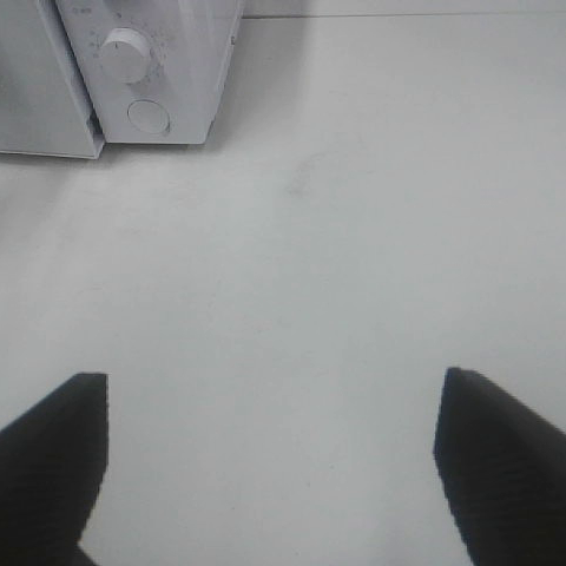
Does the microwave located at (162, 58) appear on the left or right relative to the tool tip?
Left!

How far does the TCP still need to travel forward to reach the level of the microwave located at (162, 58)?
That'd be 389 millimeters.

